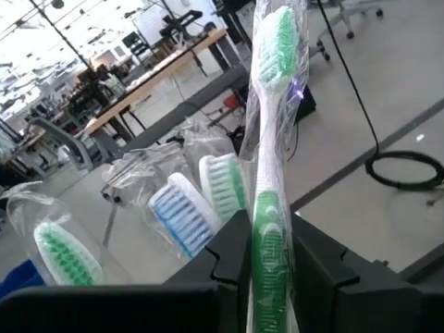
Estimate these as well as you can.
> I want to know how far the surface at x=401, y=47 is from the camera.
The picture puts the surface at x=401, y=47 at a depth of 7.2ft.
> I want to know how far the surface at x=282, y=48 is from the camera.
The picture puts the surface at x=282, y=48 at a depth of 0.4ft.
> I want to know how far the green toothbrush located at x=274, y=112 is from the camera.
The picture puts the green toothbrush located at x=274, y=112 at a depth of 0.3ft.
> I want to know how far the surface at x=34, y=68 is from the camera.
The picture puts the surface at x=34, y=68 at a depth of 13.8ft.
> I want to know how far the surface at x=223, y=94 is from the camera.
The picture puts the surface at x=223, y=94 at a depth of 8.1ft.
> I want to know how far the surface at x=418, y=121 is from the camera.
The picture puts the surface at x=418, y=121 at a depth of 5.0ft.
